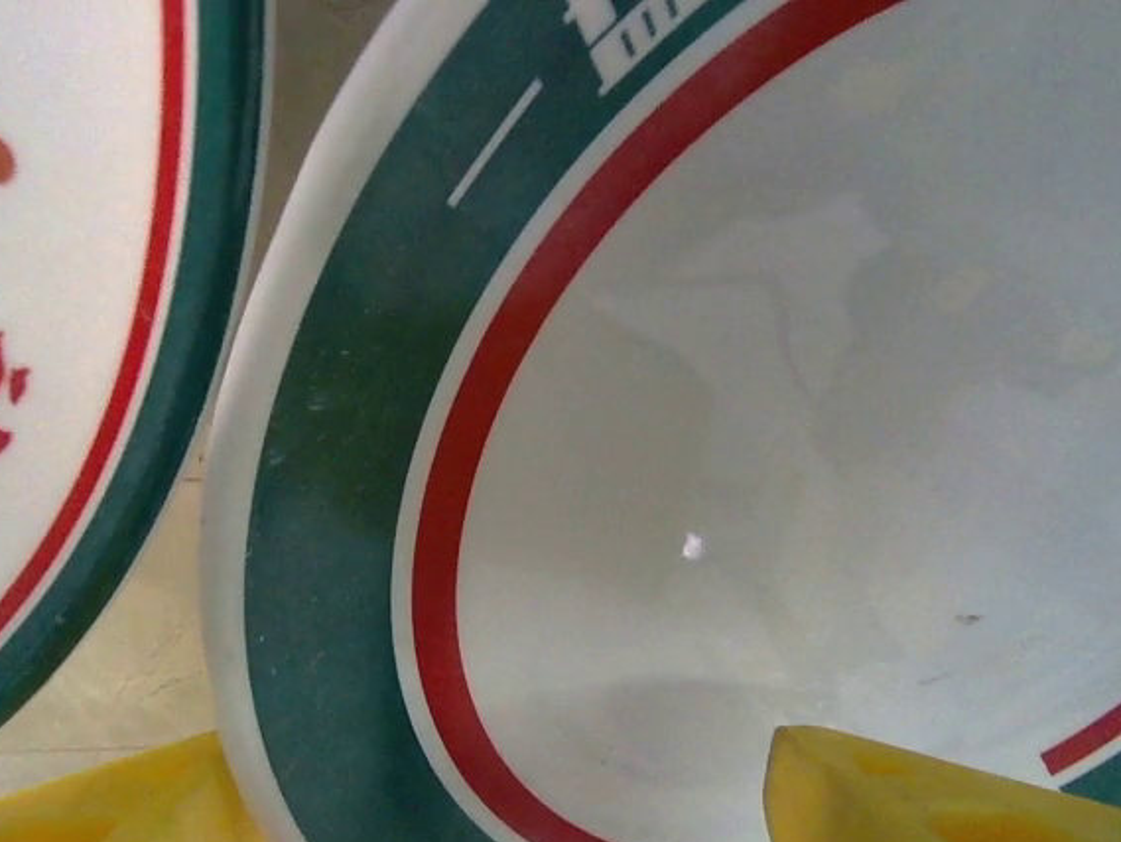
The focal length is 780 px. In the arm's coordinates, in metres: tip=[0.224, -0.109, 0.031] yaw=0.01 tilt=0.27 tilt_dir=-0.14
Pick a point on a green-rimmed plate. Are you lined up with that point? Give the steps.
Green-rimmed plate: pixel (686, 403)
Where the gripper would land: (492, 698)
Gap right in the image ≈ 0.024 m
Gap up in the image ≈ 0.040 m
Image right, in the arm's axes = (cos(yaw), sin(yaw)) = (cos(0.01), sin(0.01)) = (1.000, 0.010)
Image up, in the arm's axes = (-sin(yaw), cos(yaw)) = (-0.010, 1.000)
Move = gap right * image right + gap up * image up = 0.024 * (1.000, 0.010) + 0.040 * (-0.010, 1.000) = (0.024, 0.040) m
Goal = tip + move = (0.224, -0.109) + (0.024, 0.040) = (0.248, -0.069) m
Distance to move = sqrt(0.024^2 + 0.040^2) = 0.047 m
Lined up (within 0.02 m)? 0.047 >= 0.02, so no
